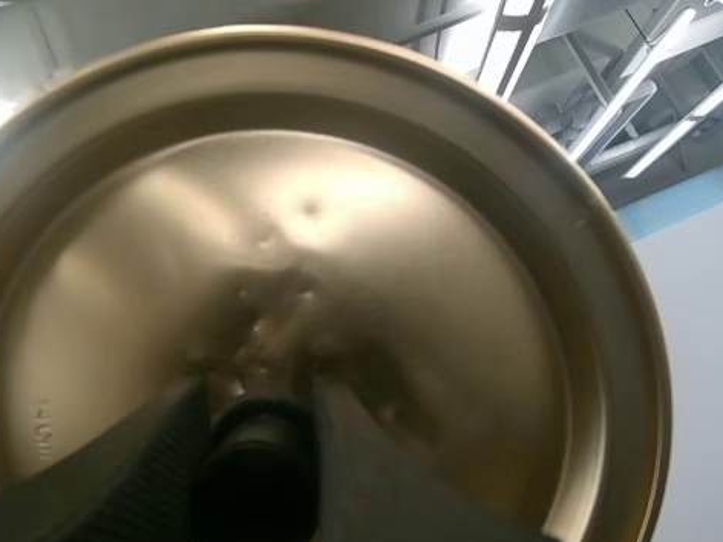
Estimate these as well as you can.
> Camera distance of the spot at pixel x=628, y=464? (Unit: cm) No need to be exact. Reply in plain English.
From the lens, the spot at pixel x=628, y=464 is about 14cm away.
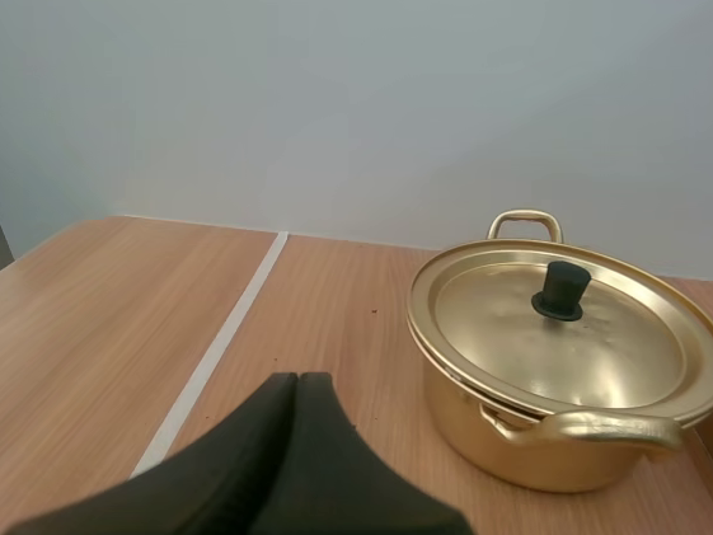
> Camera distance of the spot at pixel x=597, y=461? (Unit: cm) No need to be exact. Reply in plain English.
From the lens, the spot at pixel x=597, y=461 is about 23cm away.
